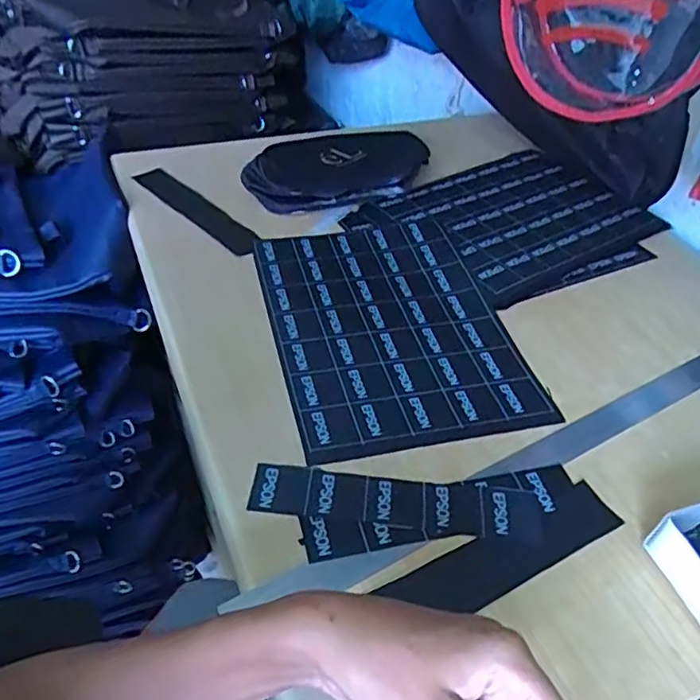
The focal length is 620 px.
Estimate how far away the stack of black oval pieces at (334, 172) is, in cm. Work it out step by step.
Edges: (242, 183), (429, 155)
Physical size ≈ 22.8 cm
Size in pixels = √((429 − 242)² + (183 − 155)²) = 189 px
Depth = focal length × physical size ÷ size in pixels = 620 × 22.8 ÷ 189 = 74.8 cm
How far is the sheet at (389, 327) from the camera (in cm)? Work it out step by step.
Edges: (303, 451), (557, 406)
Physical size ≈ 23.8 cm
Size in pixels = √((557 − 303)² + (451 − 406)²) = 258 px
Depth = focal length × physical size ÷ size in pixels = 620 × 23.8 ÷ 258 = 57.2 cm
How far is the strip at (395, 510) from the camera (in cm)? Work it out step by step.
Edges: (247, 498), (540, 523)
Physical size ≈ 20.3 cm
Size in pixels = √((540 − 247)² + (523 − 498)²) = 294 px
Depth = focal length × physical size ÷ size in pixels = 620 × 20.3 ÷ 294 = 42.8 cm
